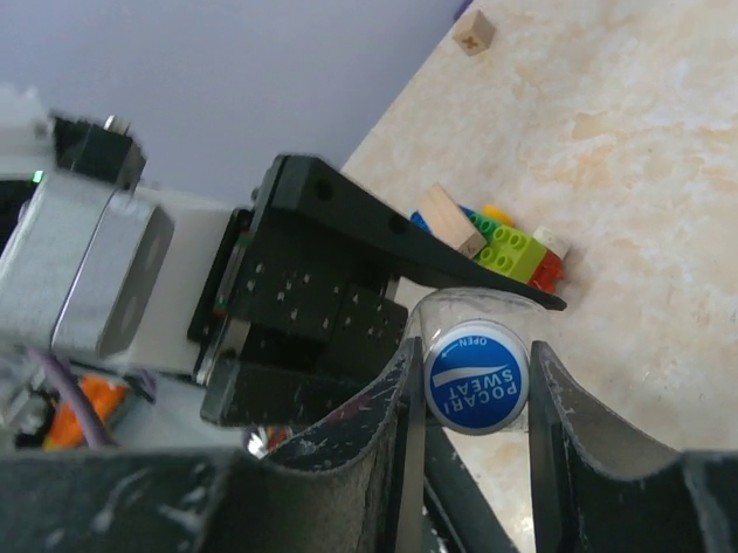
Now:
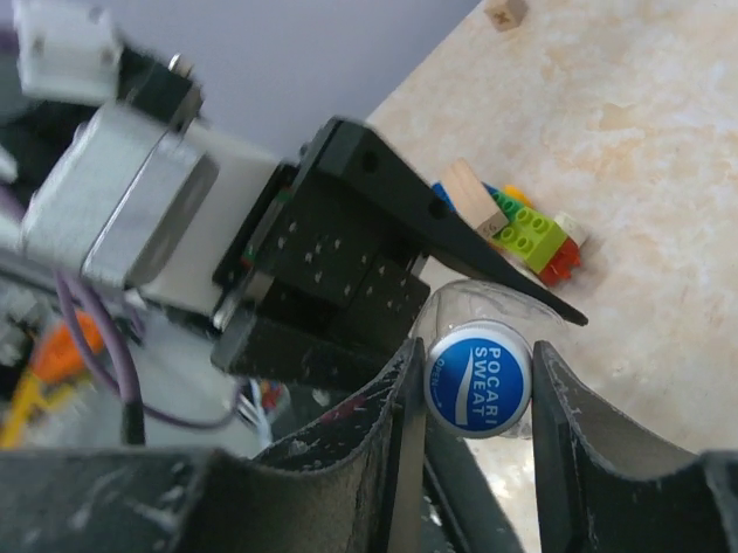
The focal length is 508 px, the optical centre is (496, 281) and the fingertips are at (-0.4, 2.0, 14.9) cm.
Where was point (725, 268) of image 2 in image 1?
[708, 264]
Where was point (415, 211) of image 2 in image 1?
[376, 230]
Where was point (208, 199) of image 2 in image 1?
[169, 254]
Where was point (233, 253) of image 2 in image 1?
[204, 307]
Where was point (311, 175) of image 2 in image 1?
[267, 214]
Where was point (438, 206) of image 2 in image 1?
[398, 222]
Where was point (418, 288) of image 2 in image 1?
[395, 311]
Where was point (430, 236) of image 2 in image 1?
[395, 252]
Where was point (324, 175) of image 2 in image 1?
[280, 211]
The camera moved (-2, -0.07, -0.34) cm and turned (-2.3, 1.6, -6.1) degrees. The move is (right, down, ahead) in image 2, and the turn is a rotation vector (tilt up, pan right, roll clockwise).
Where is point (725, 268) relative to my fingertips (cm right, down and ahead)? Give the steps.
In image 1: (708, 264)
Lens distortion: small
Corrected for the turn = (708, 264) rotated by (2.3, -1.6, 6.1) degrees = (693, 266)
Parallax in x = 693 - 725 = -32 px
Pixels from centre = 693 - 496 = 197 px
Depth = (focal length * move right - pixels from centre * move ahead) / parallax = (508 * (-2) - 197 * (-0.34)) / (-32) = (-1016 - (-66.98)) / (-32) = -949.02 / (-32) = 29.7 cm
Right of the camera ~ 13.6 cm
Down from the camera ~ -0.8 cm
Offset = (right, down, depth) - fingertips = (13.6, -0.8, 29.7) - (-0.4, 2.0, 14.9) = (14.0, -2.8, 14.8) cm
Is that point where the fingertips would close? no
